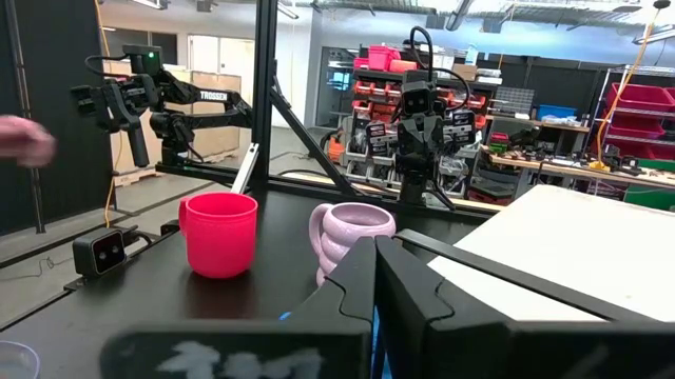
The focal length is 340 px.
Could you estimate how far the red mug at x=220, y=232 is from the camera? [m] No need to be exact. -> It's 0.40 meters away.
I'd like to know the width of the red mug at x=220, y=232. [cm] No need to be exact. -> 8 centimeters
